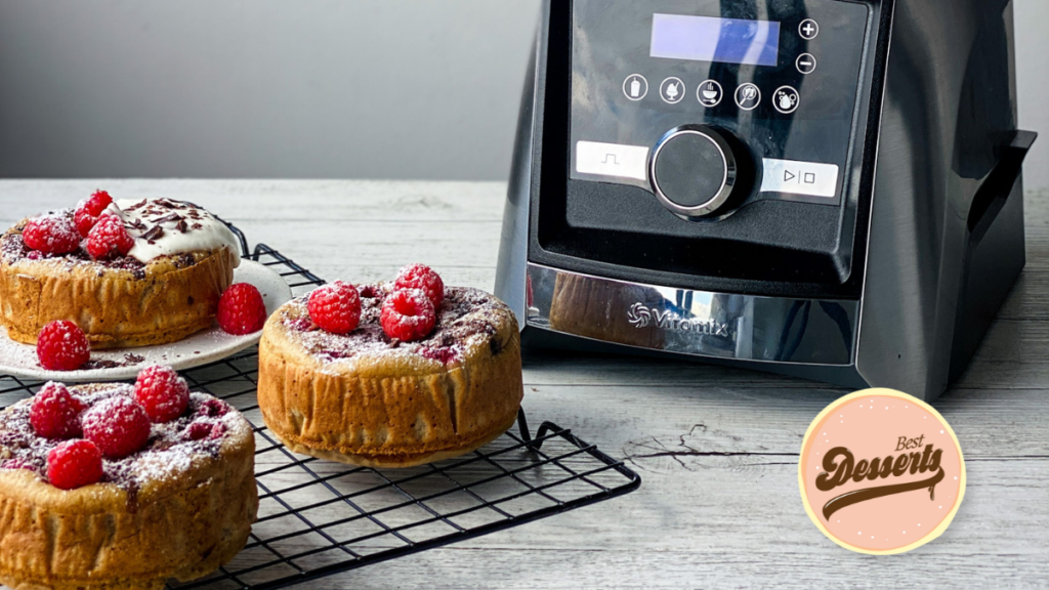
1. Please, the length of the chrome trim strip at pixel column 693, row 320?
I make the chrome trim strip at pixel column 693, row 320 about 140 millimetres.
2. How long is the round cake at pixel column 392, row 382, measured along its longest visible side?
My estimate is 103 millimetres.
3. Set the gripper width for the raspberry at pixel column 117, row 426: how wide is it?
Approximately 22 millimetres.
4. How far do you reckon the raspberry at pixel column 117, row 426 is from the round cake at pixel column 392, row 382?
That's roughly 111 millimetres.
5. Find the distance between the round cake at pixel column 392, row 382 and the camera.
Close to 648 millimetres.
